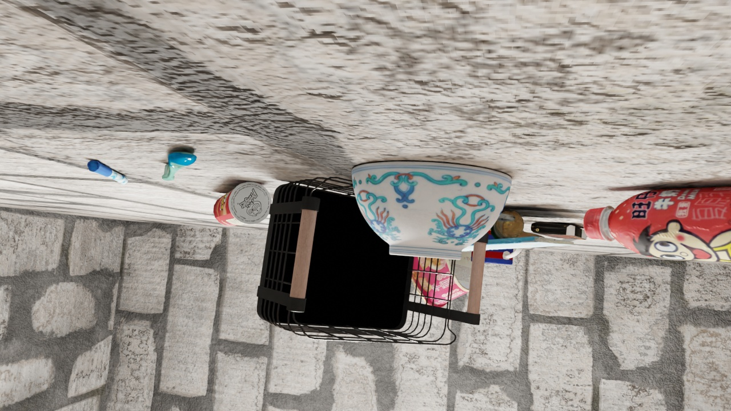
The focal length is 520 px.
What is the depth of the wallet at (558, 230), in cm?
92.8
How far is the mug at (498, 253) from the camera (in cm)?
95.3
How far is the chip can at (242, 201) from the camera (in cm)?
73.2
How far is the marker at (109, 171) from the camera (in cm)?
62.1
